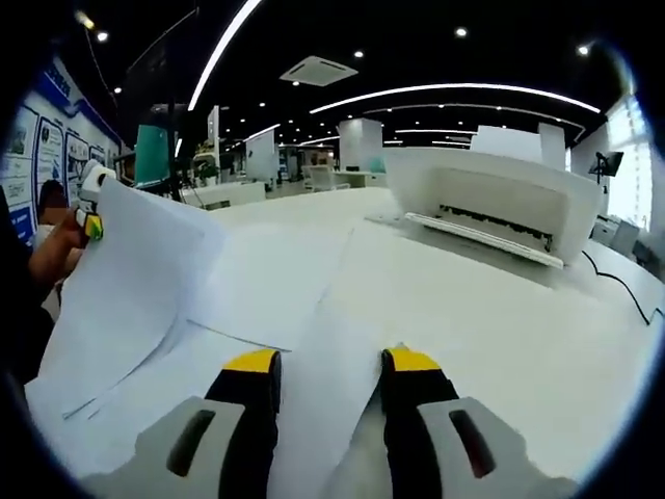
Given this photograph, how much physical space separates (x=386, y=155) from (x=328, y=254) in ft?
0.793

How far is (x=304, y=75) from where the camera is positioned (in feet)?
8.591

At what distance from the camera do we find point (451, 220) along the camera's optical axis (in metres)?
0.381

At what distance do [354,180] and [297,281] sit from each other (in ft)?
12.550

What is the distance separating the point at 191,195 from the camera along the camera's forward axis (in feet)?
5.694

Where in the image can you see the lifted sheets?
(130, 276)

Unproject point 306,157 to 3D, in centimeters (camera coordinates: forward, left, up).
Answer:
(505.2, 62.2, 237.1)

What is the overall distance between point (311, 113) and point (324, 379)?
5778 millimetres

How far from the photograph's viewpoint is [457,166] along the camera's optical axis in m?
0.286

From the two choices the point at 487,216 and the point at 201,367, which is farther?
the point at 487,216

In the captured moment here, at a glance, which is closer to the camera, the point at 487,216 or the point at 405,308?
the point at 405,308

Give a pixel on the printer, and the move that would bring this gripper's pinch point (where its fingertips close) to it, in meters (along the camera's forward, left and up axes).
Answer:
(495, 203), offset (0.169, -0.275, 0.142)

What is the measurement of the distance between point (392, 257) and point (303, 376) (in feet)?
0.623

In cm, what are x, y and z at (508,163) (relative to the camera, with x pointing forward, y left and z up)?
(21.3, -25.1, 12.6)

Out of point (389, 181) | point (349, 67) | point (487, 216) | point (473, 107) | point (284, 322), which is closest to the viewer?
point (284, 322)

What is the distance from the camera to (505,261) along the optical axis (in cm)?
23.6

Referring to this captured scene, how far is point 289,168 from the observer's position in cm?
499.8

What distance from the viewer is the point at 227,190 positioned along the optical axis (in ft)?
6.126

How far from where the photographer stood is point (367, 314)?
16.2 cm
